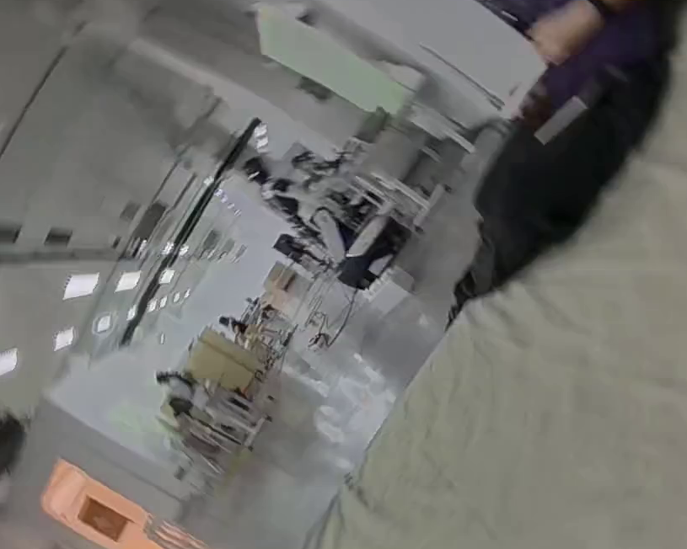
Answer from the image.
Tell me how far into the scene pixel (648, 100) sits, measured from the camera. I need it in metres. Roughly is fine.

0.7 m

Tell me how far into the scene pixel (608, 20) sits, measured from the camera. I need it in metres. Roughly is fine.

0.7 m

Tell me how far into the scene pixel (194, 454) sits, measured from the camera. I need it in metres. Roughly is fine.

6.2 m

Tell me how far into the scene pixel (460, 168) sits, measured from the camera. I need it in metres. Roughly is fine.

3.6 m

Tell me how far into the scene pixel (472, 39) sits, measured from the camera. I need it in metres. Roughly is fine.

2.9 m

